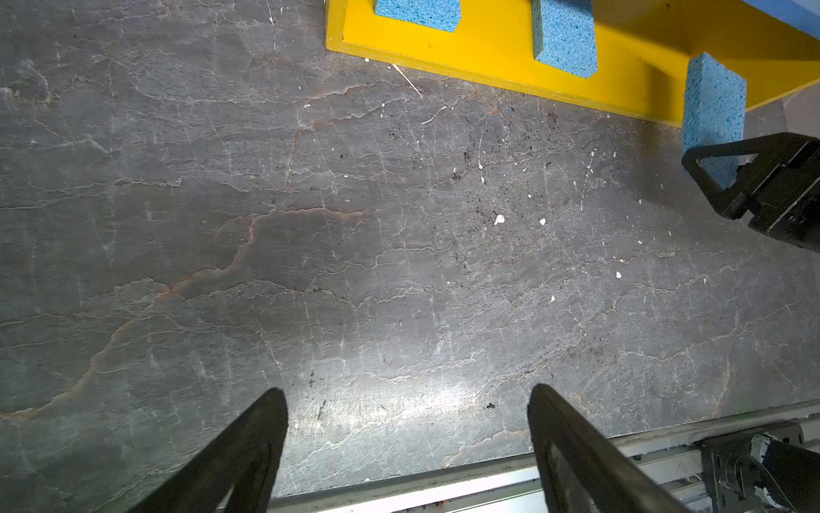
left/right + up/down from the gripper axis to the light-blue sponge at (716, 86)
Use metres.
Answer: 0.31 m to the right, 0.09 m up
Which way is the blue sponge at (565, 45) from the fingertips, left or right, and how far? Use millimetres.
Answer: 162 mm to the right
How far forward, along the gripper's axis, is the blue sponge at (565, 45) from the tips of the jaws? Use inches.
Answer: 11 in
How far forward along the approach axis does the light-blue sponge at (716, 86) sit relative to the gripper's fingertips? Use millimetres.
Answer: 258 mm
